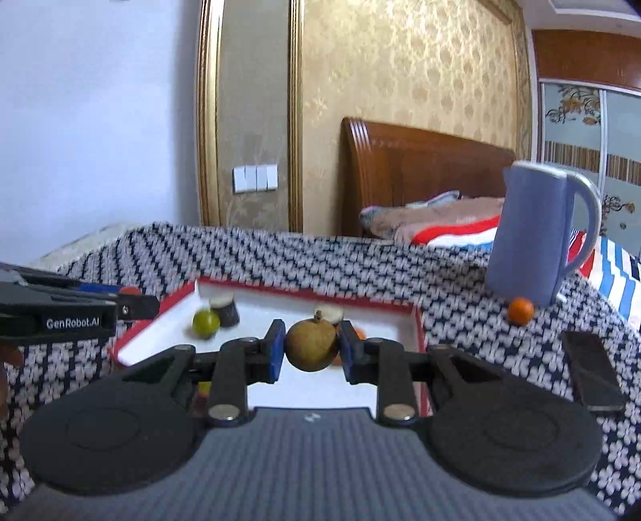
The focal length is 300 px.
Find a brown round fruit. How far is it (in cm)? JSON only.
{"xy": [311, 345], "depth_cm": 12.2}
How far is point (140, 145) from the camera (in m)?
0.928
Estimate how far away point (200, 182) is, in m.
1.006
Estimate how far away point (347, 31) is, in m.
1.115
